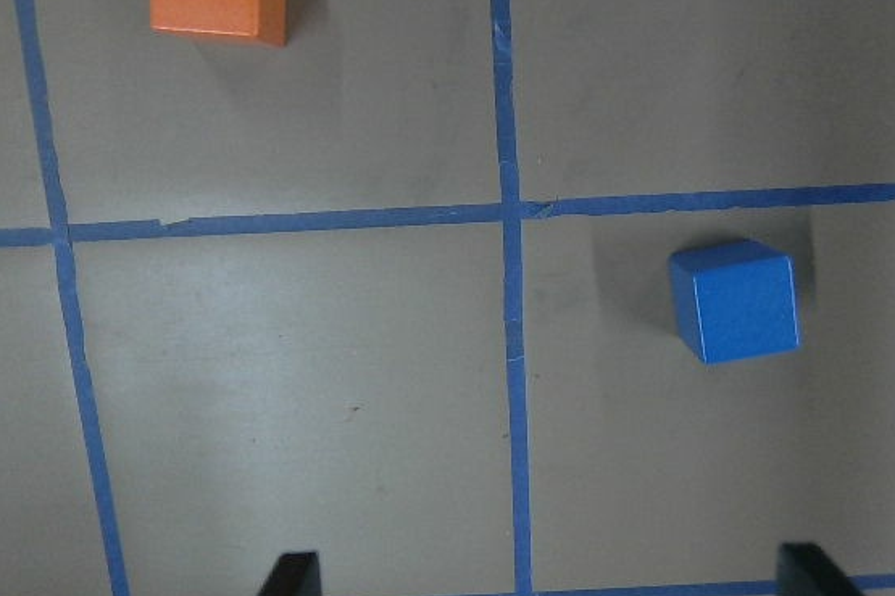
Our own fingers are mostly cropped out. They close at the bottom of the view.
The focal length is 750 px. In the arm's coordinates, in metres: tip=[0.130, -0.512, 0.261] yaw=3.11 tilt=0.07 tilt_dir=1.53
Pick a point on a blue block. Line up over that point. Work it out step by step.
Blue block: at (734, 293)
Where the gripper would land: (511, 323)
Offset right in the picture: about 0.107 m
Offset up in the picture: about 0.023 m
Picture right, in the arm's axes = (cos(yaw), sin(yaw)) = (cos(3.11), sin(3.11)) = (-1.000, 0.032)
Picture up, in the arm's axes = (-sin(yaw), cos(yaw)) = (-0.032, -1.000)
Move = offset right * picture right + offset up * picture up = 0.107 * (-1.000, 0.032) + 0.023 * (-0.032, -1.000) = (-0.108, -0.020) m
New position = tip + move = (0.130, -0.512) + (-0.108, -0.020) = (0.022, -0.532) m
Distance to move = sqrt((-0.108)^2 + (-0.020)^2) = 0.110 m
Lined up before the move (within 0.02 m)? 0.110 >= 0.02, so no
